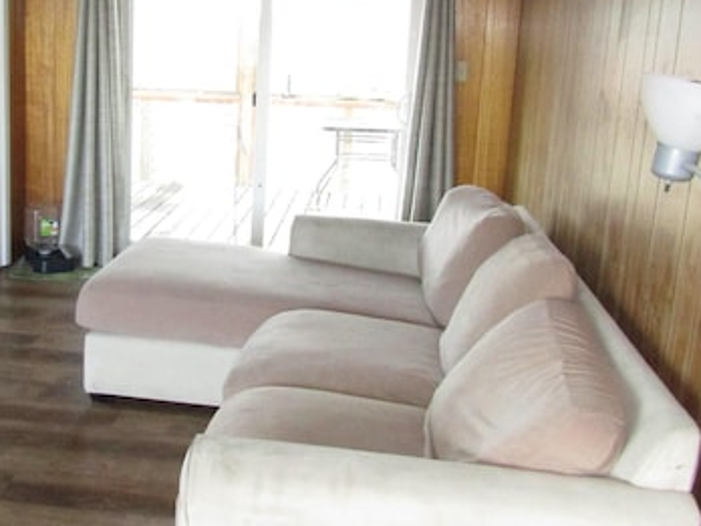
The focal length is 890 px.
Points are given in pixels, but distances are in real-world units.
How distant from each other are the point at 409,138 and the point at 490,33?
73 cm

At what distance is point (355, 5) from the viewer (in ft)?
17.1

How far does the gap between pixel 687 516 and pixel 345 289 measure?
186 cm

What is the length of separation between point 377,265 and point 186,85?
259 centimetres

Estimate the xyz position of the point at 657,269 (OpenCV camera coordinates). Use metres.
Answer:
(0.78, 0.01, 2.39)

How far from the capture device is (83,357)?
3.64 m

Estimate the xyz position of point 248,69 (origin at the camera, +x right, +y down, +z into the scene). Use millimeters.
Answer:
(-640, -1218, 5487)

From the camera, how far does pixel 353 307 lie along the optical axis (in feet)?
10.7

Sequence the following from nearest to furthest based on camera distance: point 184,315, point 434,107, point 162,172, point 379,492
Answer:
point 379,492, point 184,315, point 434,107, point 162,172

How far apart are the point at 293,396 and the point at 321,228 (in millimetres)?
1554

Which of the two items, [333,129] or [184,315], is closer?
[184,315]

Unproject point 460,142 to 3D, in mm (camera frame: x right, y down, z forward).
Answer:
(617, -692, 5107)

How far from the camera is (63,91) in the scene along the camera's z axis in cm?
511

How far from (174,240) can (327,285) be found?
2.69 ft

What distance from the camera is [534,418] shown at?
70.6 inches

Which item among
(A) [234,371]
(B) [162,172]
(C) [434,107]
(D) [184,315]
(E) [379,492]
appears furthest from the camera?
(B) [162,172]

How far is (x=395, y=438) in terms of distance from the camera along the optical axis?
217 centimetres

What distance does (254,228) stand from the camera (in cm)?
537

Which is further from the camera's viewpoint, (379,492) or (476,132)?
(476,132)

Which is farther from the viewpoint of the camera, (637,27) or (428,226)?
(428,226)

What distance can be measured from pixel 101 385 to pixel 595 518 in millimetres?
2137

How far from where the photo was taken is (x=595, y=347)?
6.67ft

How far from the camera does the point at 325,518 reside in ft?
5.60
